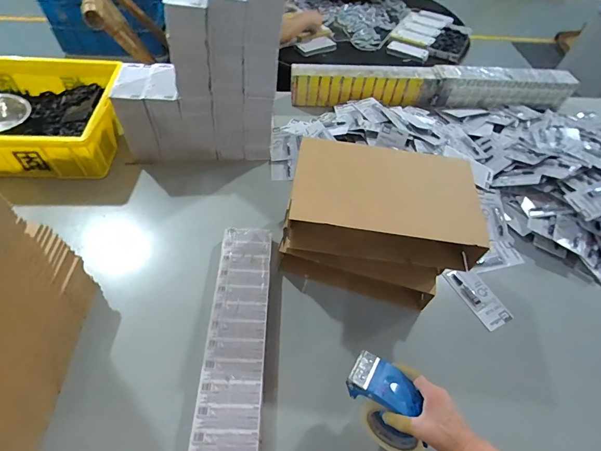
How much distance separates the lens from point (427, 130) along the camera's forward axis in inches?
38.37

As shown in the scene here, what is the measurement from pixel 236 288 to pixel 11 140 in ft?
2.124

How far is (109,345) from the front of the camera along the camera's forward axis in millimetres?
672

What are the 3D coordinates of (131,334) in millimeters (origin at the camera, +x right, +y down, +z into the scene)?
(-339, 220, 686)

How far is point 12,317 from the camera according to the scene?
553 mm

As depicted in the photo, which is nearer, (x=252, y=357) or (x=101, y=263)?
(x=252, y=357)

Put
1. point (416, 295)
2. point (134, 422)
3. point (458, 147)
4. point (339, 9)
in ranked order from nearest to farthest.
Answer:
point (134, 422)
point (416, 295)
point (458, 147)
point (339, 9)

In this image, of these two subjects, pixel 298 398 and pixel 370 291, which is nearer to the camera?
pixel 298 398

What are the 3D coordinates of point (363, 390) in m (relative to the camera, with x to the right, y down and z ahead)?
(0.097, 0.255, 0.527)

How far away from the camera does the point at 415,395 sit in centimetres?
52.9

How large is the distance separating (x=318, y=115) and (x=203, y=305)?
2.358ft

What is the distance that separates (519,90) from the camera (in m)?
1.147

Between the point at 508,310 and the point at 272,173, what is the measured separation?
2.211 feet

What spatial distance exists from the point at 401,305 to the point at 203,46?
28.06 inches

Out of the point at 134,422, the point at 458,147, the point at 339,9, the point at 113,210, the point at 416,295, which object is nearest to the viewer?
the point at 134,422

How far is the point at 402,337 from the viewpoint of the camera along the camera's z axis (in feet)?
2.411

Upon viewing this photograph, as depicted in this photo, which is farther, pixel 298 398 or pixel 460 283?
pixel 460 283

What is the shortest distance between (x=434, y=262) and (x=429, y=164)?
0.186 metres

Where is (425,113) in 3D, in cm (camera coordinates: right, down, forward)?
(39.9, -36.1, 109.5)

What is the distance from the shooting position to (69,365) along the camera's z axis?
64.0 centimetres

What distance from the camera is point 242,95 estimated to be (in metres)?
0.836

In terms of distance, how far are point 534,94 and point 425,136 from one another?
535mm

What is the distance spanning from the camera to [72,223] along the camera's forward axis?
837 millimetres
